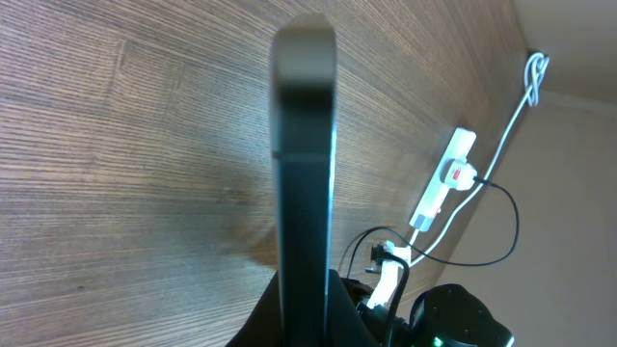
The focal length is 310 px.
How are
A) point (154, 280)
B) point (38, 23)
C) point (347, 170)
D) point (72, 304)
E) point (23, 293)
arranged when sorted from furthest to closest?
point (347, 170)
point (154, 280)
point (72, 304)
point (23, 293)
point (38, 23)

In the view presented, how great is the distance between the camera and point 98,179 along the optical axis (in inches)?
8.12

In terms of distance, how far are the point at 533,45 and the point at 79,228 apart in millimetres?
816

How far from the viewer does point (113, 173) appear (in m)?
0.211

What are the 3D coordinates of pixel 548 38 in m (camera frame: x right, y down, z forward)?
(0.460, -0.263, 0.594)

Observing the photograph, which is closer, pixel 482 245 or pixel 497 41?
pixel 497 41

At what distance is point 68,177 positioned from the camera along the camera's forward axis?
194mm

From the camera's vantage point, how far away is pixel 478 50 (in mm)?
502

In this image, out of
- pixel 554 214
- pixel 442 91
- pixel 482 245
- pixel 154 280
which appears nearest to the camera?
pixel 154 280

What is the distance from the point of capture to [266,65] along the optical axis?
256mm

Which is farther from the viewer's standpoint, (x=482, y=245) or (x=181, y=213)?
(x=482, y=245)

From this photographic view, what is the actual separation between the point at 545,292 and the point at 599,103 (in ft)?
1.565

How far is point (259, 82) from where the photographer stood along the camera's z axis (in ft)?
0.848

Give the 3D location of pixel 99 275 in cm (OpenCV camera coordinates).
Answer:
(-15.7, 7.6, 23.3)

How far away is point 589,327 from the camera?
71.5cm

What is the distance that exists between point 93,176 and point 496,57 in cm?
63.4

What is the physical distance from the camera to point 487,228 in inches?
34.41

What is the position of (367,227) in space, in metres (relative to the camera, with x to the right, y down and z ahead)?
(0.092, 0.084, 0.492)

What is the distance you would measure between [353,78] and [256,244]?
0.671 ft

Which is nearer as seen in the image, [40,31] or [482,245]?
[40,31]

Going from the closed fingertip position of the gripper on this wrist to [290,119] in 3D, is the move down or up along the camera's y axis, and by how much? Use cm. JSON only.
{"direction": "up", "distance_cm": 4.2}

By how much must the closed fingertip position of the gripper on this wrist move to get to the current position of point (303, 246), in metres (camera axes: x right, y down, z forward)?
(0.000, -0.021, -0.040)

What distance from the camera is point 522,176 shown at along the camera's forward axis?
2.723 ft

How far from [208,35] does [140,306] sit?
231 mm

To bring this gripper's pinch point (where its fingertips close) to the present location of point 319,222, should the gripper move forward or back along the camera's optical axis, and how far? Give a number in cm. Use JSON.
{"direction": "back", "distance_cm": 4.3}

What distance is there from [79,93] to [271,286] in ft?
0.586

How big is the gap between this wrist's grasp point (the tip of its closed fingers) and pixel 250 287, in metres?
0.287
